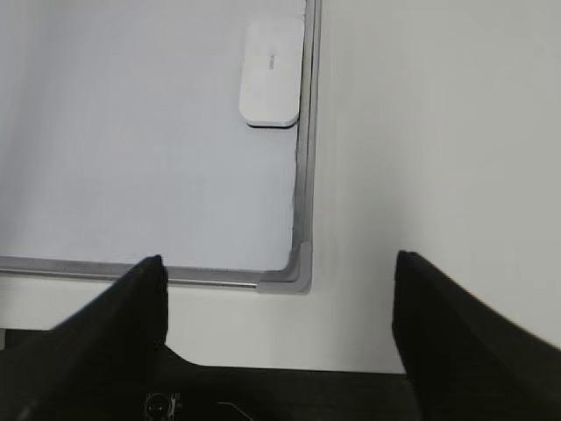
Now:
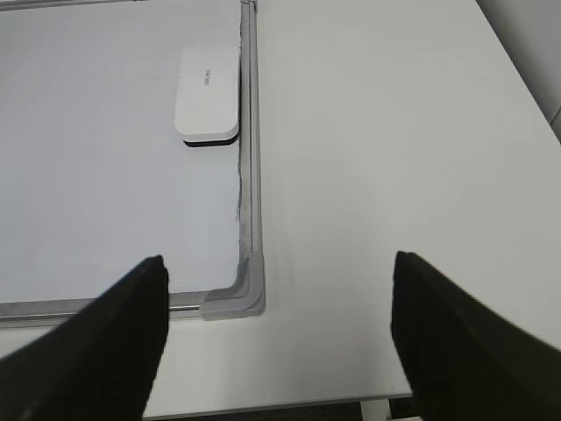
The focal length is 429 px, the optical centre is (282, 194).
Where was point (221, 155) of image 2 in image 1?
[279, 140]
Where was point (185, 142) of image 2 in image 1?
[247, 124]
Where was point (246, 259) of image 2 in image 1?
[298, 247]
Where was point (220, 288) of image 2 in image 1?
[273, 270]
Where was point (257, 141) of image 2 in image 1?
[314, 128]
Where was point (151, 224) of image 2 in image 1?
[216, 204]
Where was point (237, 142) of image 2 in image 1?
[295, 127]
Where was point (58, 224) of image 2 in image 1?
[137, 194]
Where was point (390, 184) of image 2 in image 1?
[434, 185]
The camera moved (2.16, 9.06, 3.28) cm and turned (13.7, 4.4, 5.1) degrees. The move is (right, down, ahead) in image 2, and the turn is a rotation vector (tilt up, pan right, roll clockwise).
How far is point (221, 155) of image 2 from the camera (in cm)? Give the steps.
In image 1: (279, 140)
Lens distortion: small
Without the rotation = (279, 140) rotated by (-13.7, -4.4, -5.1) degrees = (246, 245)
Shift in y = 245 - 155 = 90 px
Pixels from centre = 245 - 194 = 51 px
Depth = (focal length · move down - pixels from centre · move ahead) / shift = (429 · 9.06 - 51 · 3.28) / 90 = (3886.74 - 167.28) / 90 = 3719.46 / 90 = 41.3 cm
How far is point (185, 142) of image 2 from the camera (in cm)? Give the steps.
In image 1: (247, 124)
Lens distortion: small
Without the rotation = (247, 124) rotated by (-13.7, -4.4, -5.1) degrees = (212, 232)
Shift in y = 232 - 142 = 90 px
Pixels from centre = 232 - 194 = 38 px
Depth = (focal length · move down - pixels from centre · move ahead) / shift = (429 · 9.06 - 38 · 3.28) / 90 = (3886.74 - 124.64) / 90 = 3762.1 / 90 = 41.8 cm
